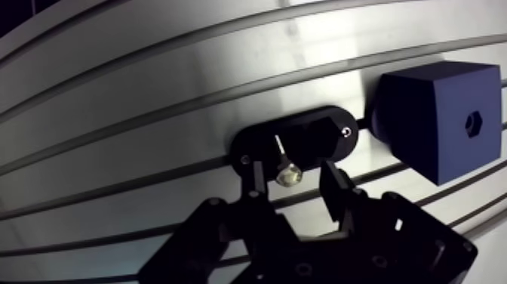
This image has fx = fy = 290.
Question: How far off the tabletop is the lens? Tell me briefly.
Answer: The camera is 21.8 cm above the tabletop.

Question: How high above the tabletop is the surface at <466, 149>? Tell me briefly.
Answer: The surface at <466, 149> is 7.1 cm above the tabletop.

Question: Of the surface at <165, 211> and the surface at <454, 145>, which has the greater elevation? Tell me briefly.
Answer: The one that's higher is the surface at <454, 145>.

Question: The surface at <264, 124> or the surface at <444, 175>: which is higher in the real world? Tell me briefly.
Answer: Of the surface at <264, 124> and the surface at <444, 175>, the surface at <444, 175> is higher.

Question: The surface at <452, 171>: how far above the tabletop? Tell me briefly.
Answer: The surface at <452, 171> is 7.2 cm above the tabletop.

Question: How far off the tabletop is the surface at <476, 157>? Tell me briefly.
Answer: Measured up from the tabletop, the surface at <476, 157> is at 7.1 cm.

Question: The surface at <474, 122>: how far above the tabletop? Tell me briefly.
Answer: Measured up from the tabletop, the surface at <474, 122> is at 6.5 cm.

